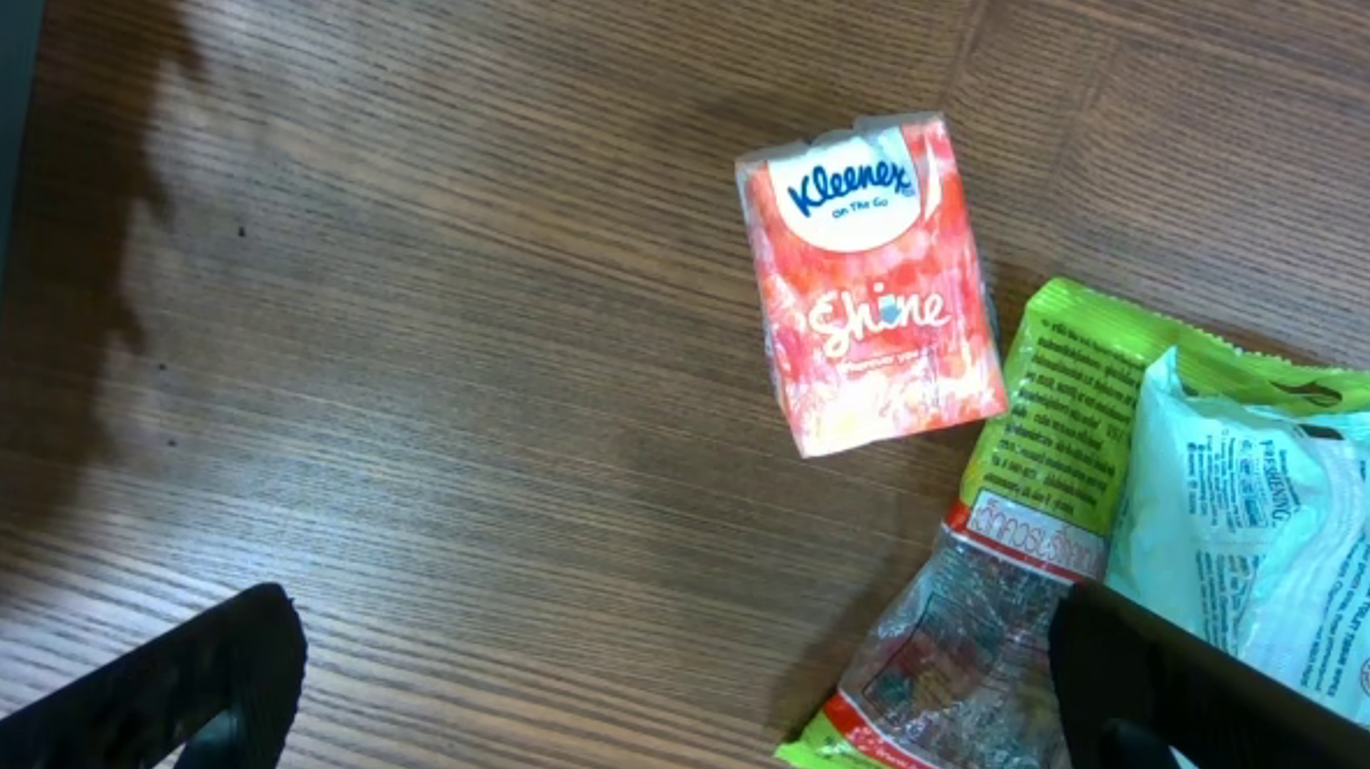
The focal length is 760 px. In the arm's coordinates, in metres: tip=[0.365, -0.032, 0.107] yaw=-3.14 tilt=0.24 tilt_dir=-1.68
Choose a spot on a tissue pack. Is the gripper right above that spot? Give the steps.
Tissue pack: at (870, 283)
Going straight down, the gripper lands at: (666, 384)
Offset right in the image ~ 0.047 m
Offset up in the image ~ 0.034 m
Image right, in the arm's axes = (cos(yaw), sin(yaw)) = (cos(-3.14), sin(-3.14)) = (-1.000, -0.002)
Image up, in the arm's axes = (-sin(yaw), cos(yaw)) = (0.002, -1.000)
Move = offset right * image right + offset up * image up = 0.047 * (-1.000, -0.002) + 0.034 * (0.002, -1.000) = (-0.047, -0.034) m
Goal = tip + move = (0.365, -0.032) + (-0.047, -0.034) = (0.318, -0.066) m
Distance to move = sqrt((-0.047)**2 + (-0.034)**2) = 0.058 m
Lined up (within 0.02 m)? 0.058 >= 0.02, so no
